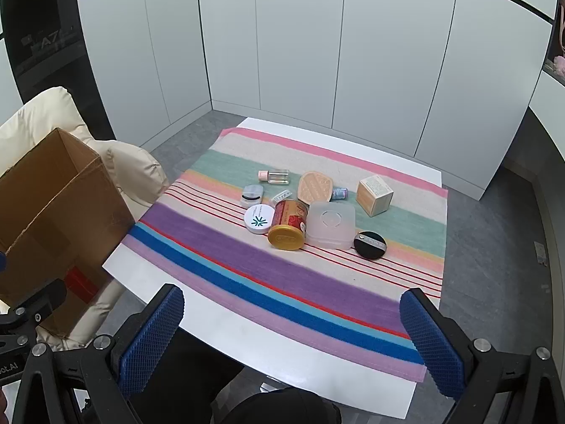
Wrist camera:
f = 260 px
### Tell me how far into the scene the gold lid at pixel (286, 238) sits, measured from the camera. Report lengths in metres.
0.390 metres.

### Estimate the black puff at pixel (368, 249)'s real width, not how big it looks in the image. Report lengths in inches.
2.2 inches.

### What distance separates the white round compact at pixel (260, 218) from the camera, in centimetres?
43.5 centimetres.

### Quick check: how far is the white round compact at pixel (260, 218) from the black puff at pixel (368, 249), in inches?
7.2 inches.

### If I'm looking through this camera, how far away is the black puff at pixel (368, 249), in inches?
15.7 inches.

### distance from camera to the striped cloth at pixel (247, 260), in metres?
0.399 metres.

